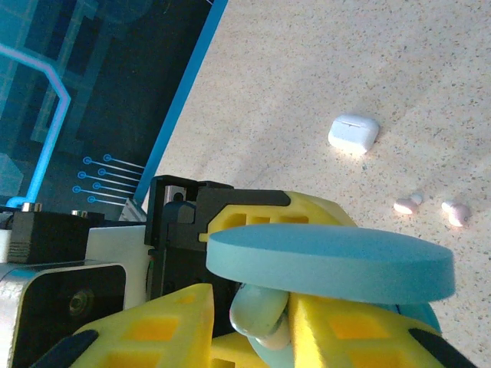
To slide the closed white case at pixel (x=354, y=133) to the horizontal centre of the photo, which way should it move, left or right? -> left
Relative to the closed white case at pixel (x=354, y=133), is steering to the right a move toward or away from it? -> toward
